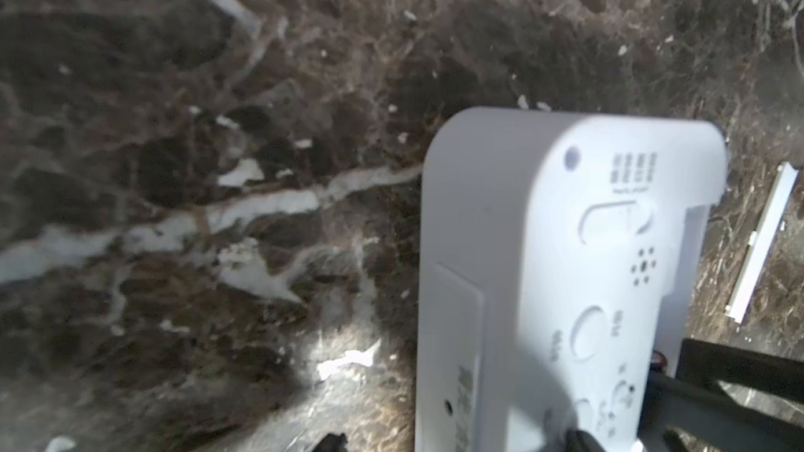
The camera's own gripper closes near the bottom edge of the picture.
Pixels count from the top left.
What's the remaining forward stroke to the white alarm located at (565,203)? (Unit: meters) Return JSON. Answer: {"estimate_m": 0.007}
